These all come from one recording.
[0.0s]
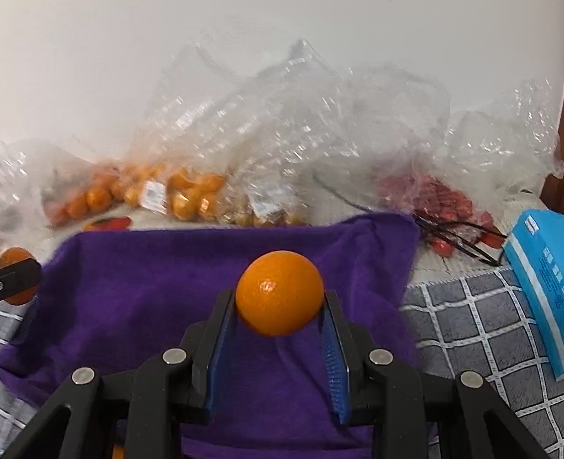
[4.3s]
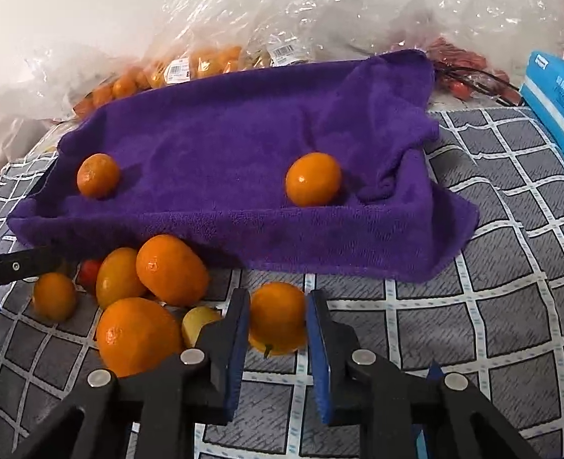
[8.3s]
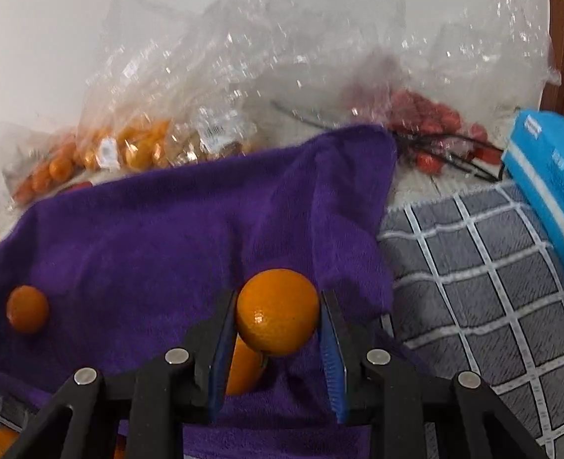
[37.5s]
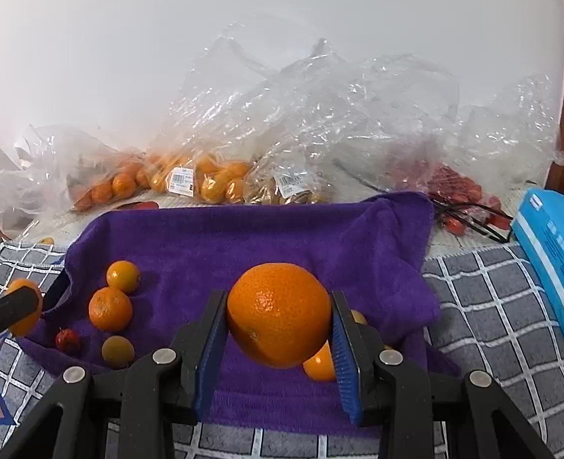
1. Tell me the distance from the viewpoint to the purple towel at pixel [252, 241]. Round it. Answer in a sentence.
Looking through the camera, the purple towel at pixel [252, 241] is about 32cm away.
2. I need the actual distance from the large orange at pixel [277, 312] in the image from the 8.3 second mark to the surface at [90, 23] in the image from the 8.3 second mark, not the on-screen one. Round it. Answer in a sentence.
Measured point to point, the large orange at pixel [277, 312] in the image from the 8.3 second mark and the surface at [90, 23] in the image from the 8.3 second mark are 45cm apart.
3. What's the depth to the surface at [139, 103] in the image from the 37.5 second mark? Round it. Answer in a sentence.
The depth of the surface at [139, 103] in the image from the 37.5 second mark is 45cm.
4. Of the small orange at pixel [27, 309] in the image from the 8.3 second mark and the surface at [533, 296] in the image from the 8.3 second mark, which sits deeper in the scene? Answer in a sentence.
In terms of distance to the camera, between the small orange at pixel [27, 309] in the image from the 8.3 second mark and the surface at [533, 296] in the image from the 8.3 second mark the larger belongs to the small orange at pixel [27, 309] in the image from the 8.3 second mark.
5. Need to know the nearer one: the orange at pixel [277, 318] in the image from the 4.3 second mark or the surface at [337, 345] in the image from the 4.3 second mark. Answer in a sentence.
Of the orange at pixel [277, 318] in the image from the 4.3 second mark and the surface at [337, 345] in the image from the 4.3 second mark, the shallower in depth is the surface at [337, 345] in the image from the 4.3 second mark.
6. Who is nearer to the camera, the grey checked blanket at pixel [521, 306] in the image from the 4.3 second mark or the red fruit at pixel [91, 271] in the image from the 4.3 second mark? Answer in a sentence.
Depth-wise, of the grey checked blanket at pixel [521, 306] in the image from the 4.3 second mark and the red fruit at pixel [91, 271] in the image from the 4.3 second mark, the nearer is the grey checked blanket.
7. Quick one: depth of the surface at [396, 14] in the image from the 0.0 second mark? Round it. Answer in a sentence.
The estimated depth of the surface at [396, 14] in the image from the 0.0 second mark from the camera is 30cm.
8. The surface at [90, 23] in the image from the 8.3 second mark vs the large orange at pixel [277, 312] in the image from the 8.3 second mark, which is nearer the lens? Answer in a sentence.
For the surface at [90, 23] in the image from the 8.3 second mark versus the large orange at pixel [277, 312] in the image from the 8.3 second mark, closer to the camera is the large orange at pixel [277, 312] in the image from the 8.3 second mark.
